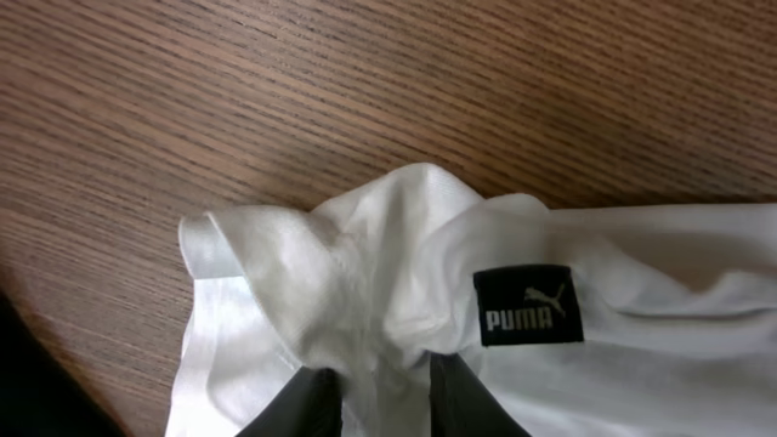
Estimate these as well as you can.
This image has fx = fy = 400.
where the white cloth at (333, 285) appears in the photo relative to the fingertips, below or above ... Above
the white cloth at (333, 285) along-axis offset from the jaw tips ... 0.012m
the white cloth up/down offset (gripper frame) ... Up: 0.013m
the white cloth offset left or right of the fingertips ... Left: 0.013m
